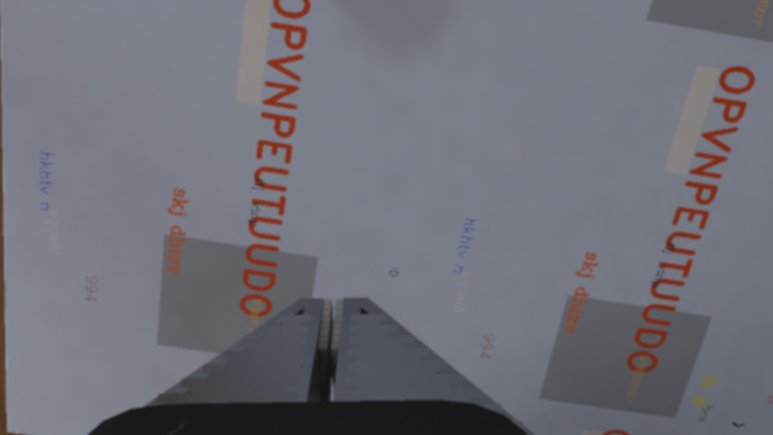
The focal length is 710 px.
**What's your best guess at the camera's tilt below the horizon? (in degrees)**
66 deg

